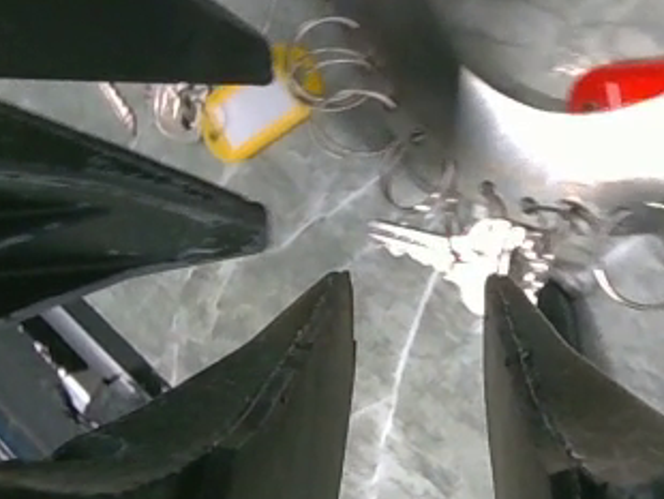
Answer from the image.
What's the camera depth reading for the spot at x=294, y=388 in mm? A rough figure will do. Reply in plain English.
Relative to the camera, the spot at x=294, y=388 sits at a depth of 96 mm.

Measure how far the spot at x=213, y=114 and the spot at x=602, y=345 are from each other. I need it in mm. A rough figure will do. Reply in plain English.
Measured in 3D, the distance from the spot at x=213, y=114 to the spot at x=602, y=345 is 133 mm.

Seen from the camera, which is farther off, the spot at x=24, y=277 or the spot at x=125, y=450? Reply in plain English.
Between the spot at x=24, y=277 and the spot at x=125, y=450, the more distant from the lens is the spot at x=24, y=277.

